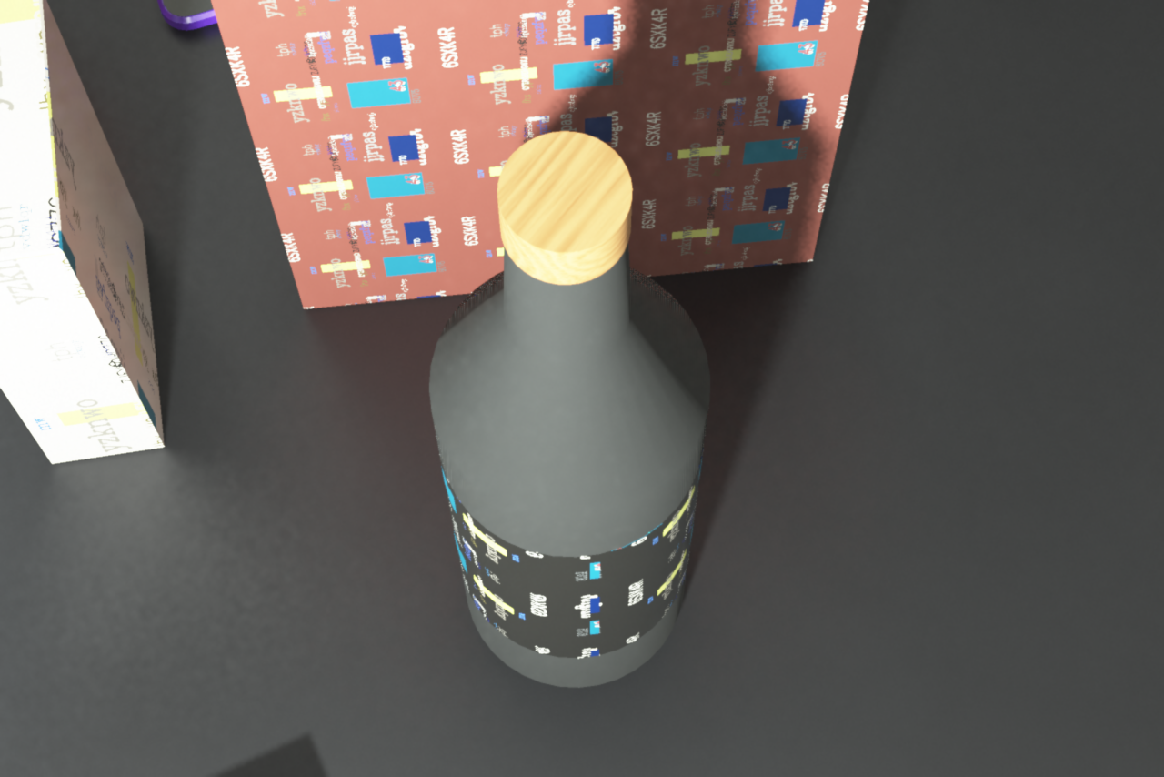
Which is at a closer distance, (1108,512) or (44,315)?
(44,315)

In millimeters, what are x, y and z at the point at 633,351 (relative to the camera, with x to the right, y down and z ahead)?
(13, -9, 558)

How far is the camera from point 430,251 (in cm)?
77.9

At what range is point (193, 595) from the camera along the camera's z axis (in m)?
0.775

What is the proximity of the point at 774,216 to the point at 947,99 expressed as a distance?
0.107 m

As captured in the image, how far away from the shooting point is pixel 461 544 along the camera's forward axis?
680 millimetres

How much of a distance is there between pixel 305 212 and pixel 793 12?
185 mm

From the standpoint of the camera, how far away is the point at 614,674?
29.75 inches

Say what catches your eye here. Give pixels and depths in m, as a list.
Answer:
- bottle (570, 427): 0.565 m

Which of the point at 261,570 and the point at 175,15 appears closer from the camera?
the point at 261,570

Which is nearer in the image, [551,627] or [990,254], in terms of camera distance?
[551,627]

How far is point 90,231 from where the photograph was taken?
2.293ft

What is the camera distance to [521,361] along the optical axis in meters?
0.554

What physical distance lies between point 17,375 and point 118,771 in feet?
0.459

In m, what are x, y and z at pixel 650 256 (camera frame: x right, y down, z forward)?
(0.025, -0.047, 0.801)

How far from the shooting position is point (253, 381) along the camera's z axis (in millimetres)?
804

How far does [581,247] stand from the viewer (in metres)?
0.491

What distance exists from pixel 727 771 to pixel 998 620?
0.109 metres
